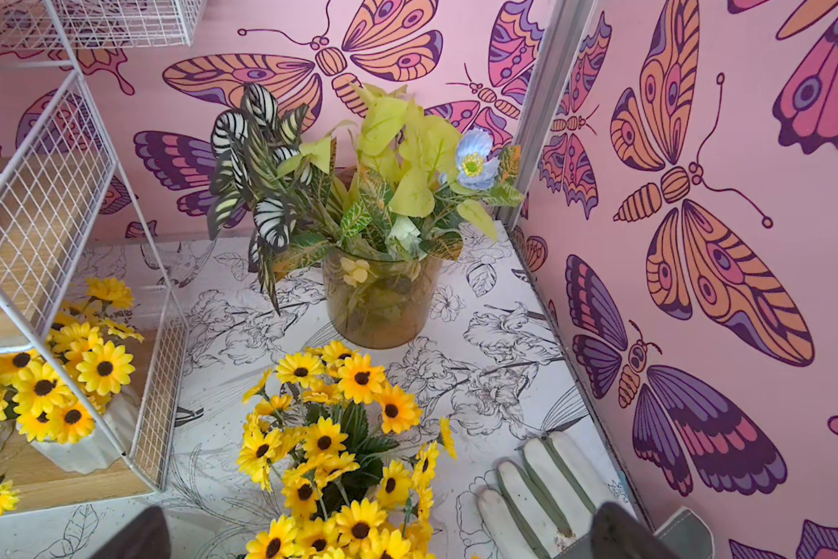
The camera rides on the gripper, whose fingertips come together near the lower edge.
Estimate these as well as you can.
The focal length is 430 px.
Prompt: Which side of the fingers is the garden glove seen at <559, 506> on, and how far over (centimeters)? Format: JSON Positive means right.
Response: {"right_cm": 18.3}

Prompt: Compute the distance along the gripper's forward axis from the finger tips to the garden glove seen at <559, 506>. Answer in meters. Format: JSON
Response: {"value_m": 0.240}

